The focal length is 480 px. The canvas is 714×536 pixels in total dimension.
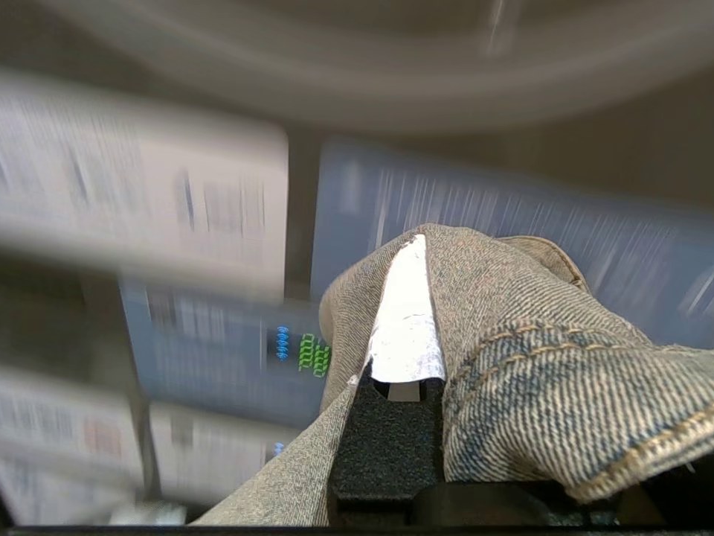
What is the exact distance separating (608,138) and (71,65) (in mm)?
256

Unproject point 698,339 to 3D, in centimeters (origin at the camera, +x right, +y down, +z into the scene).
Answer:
(21.1, 4.4, 28.0)

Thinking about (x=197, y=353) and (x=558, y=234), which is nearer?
(x=558, y=234)

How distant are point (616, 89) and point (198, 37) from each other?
0.187 m

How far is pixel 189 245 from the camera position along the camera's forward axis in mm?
291

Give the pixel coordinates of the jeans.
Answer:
[558, 371]

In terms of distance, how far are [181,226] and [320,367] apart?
128 millimetres

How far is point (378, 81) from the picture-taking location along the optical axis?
0.219 meters

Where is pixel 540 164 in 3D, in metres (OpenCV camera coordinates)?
(0.089, -0.051, 0.229)

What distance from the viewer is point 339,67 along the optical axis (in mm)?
220

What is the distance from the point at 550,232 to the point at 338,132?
0.398 ft

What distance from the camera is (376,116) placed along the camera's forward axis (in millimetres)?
228

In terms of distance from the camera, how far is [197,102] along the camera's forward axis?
241 mm

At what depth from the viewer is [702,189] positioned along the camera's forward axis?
22.4cm

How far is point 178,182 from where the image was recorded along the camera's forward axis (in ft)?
0.879

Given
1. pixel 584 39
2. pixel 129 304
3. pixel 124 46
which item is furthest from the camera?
pixel 129 304

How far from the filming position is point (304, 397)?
357 millimetres

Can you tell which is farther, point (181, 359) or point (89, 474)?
point (89, 474)
